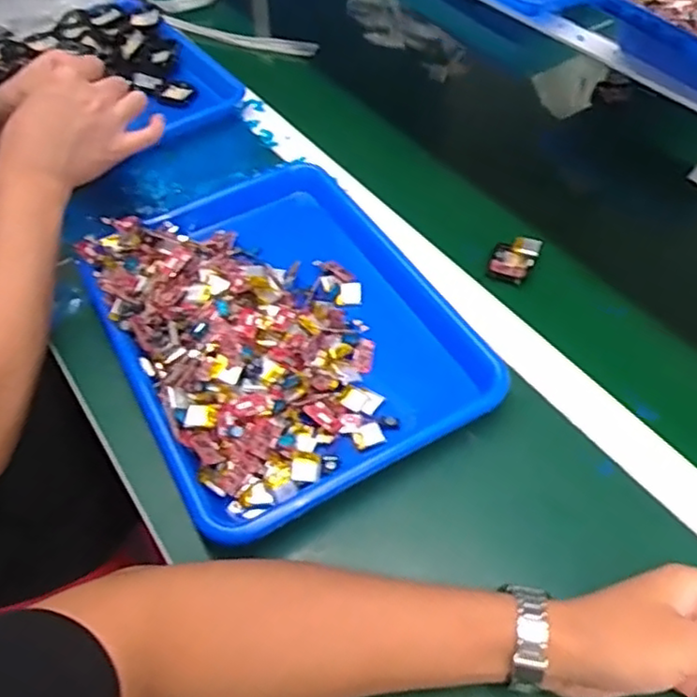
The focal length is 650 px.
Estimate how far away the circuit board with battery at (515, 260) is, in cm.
60.5
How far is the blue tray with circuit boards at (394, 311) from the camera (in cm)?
55.0
